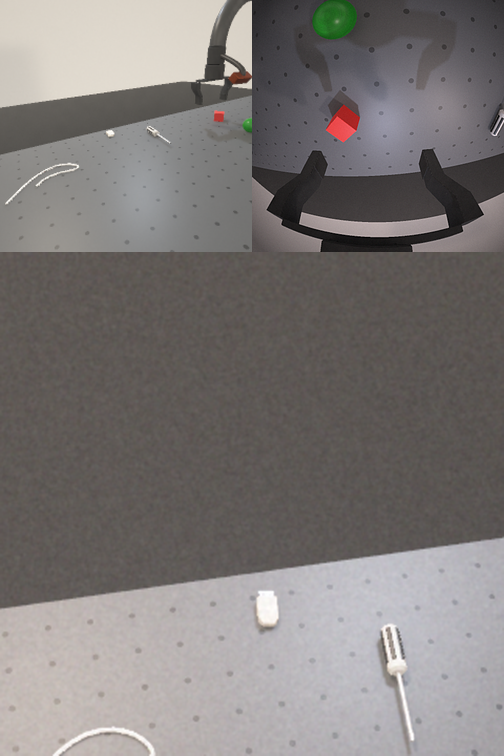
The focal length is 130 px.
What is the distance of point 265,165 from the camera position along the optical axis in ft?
0.997

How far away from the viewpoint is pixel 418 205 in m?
2.283

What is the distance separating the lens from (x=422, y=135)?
7.68 inches

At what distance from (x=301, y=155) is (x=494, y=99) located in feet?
1.264

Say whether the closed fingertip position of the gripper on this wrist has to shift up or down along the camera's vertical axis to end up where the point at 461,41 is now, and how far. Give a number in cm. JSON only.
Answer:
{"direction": "up", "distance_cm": 13.3}

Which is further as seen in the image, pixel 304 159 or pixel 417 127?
pixel 304 159

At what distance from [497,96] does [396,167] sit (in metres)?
0.232

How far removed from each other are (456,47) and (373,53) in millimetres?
100

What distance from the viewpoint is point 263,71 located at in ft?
0.436

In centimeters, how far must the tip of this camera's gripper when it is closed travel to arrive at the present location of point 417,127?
9.7

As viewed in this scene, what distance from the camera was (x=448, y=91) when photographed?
0.487 feet

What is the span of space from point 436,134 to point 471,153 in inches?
4.68

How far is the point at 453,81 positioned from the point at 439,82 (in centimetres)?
2.1

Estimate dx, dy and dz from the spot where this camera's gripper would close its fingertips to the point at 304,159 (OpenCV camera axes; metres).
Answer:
(-0.158, 0.042, 0.131)

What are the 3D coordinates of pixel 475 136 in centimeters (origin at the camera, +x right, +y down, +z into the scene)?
(18.4, 2.0, 19.3)

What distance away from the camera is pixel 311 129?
19.8cm

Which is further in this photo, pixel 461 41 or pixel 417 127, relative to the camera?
pixel 417 127

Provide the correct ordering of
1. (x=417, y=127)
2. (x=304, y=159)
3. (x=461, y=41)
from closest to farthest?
(x=461, y=41) → (x=417, y=127) → (x=304, y=159)

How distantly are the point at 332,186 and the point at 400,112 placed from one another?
2029mm

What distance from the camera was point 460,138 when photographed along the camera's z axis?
198mm

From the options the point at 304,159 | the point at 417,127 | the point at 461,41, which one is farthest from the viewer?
the point at 304,159

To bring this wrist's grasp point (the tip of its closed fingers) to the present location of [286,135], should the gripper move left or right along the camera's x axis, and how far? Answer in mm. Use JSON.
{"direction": "left", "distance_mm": 174}

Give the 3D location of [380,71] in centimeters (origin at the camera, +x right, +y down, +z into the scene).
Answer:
(0.2, -6.3, 14.0)

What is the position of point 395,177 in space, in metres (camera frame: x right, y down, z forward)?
(0.214, 0.652, 1.522)

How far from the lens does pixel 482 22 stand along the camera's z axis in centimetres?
8.3

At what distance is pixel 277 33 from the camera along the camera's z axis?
10.2 cm
